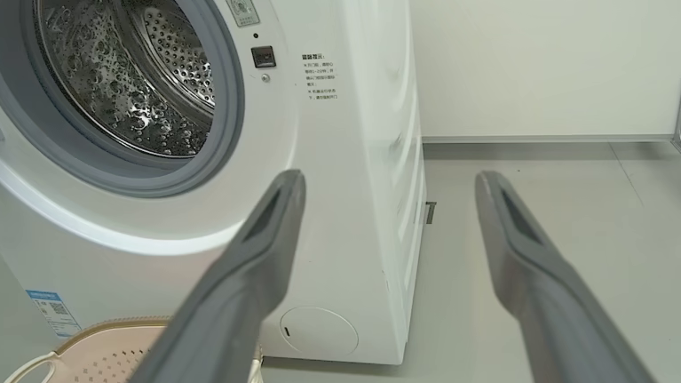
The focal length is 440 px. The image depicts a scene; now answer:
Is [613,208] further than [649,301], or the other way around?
[613,208]

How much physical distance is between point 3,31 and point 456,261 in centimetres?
72.5

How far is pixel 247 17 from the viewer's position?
403mm

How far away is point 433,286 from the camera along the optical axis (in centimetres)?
75.1

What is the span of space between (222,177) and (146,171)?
4.51 inches

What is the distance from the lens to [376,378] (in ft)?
2.038

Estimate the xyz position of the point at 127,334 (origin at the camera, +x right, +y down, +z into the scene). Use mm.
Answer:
(-280, 187, 601)

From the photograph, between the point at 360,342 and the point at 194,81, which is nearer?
the point at 360,342

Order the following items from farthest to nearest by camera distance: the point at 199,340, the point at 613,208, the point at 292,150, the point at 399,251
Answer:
the point at 613,208 → the point at 399,251 → the point at 292,150 → the point at 199,340

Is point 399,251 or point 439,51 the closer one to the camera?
point 399,251

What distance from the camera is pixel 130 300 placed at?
2.102 feet

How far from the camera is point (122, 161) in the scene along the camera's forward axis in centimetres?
57.4

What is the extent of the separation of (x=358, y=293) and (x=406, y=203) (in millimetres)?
168

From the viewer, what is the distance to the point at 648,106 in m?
0.867

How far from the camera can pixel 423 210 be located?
0.870 m

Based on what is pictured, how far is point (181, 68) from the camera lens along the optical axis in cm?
84.0

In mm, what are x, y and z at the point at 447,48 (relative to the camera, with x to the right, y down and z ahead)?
(224, -306, 910)

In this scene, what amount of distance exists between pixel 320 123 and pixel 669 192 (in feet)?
2.709

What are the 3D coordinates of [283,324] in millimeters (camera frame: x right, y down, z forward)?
(-76, 175, 595)

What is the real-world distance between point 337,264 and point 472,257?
1.219 ft

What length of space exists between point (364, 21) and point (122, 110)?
51.5 cm

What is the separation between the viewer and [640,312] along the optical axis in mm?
630

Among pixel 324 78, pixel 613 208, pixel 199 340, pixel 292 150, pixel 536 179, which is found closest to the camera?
pixel 199 340
